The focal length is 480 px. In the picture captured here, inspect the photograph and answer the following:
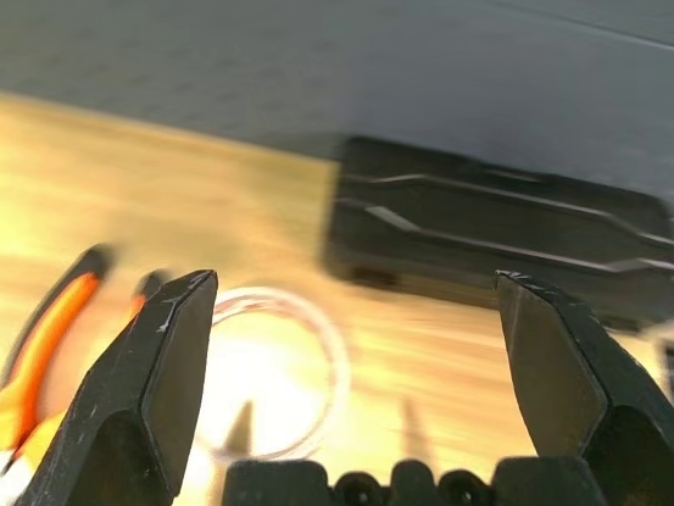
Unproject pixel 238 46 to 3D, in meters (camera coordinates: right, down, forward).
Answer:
(-0.047, -0.098, 0.230)

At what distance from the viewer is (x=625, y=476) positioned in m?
0.077

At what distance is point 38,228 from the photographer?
25.8 centimetres

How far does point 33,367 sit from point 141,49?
0.163 meters

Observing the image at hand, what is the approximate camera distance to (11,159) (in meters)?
0.273

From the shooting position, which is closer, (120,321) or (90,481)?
(90,481)

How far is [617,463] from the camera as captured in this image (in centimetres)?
7.9

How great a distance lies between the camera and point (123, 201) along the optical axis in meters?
0.272

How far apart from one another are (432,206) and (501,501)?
0.693ft

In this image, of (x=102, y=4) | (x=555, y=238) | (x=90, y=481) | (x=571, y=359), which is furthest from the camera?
(x=555, y=238)

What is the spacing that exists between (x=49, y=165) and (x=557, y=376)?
0.287 meters

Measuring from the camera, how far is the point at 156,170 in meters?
0.283

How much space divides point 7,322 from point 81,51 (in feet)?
0.470

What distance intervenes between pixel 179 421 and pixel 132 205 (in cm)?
20.8

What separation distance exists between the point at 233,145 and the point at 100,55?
8.5 centimetres

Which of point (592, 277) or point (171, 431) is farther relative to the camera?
point (592, 277)

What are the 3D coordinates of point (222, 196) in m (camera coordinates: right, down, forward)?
(-0.067, -0.033, 0.281)

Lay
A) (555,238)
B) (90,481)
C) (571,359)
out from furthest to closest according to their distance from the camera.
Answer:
(555,238) → (571,359) → (90,481)

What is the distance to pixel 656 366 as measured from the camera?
278 mm

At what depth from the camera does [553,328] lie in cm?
9.7

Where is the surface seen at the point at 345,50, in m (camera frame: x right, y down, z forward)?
(0.004, -0.093, 0.223)

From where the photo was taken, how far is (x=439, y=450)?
24.0 centimetres

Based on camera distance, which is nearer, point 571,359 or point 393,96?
point 571,359
